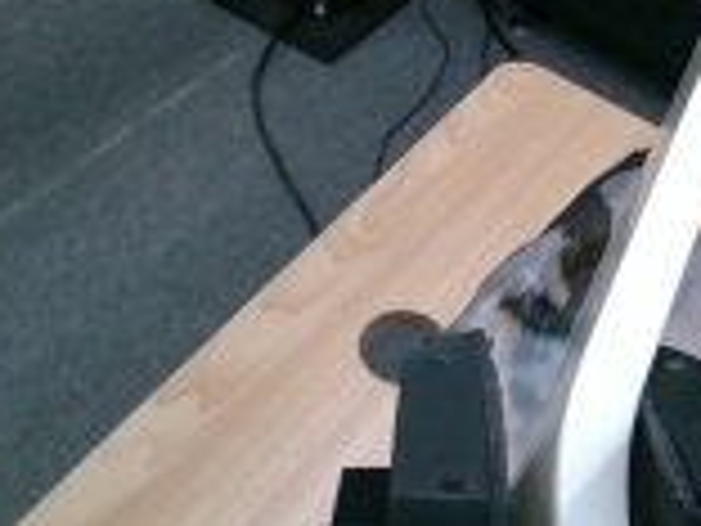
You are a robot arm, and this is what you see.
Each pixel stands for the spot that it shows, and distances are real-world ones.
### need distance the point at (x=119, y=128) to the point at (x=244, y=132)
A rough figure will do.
About 0.2 m

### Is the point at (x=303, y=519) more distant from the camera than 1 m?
No

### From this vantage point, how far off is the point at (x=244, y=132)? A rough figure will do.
About 1.6 m

